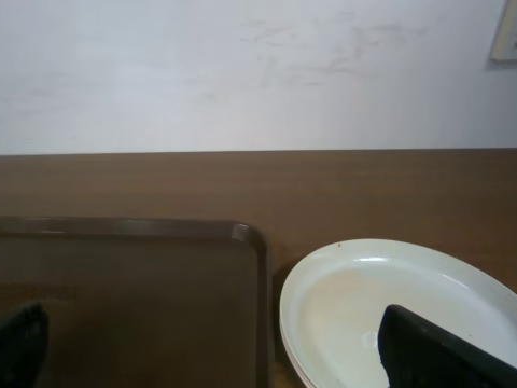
So how far away from us is the tray at (x=95, y=291) in this picture? Answer: 0.341m.
Relative to my fingertips, how far to the side is the tray at (x=95, y=291)? Answer: Left 0.115m.
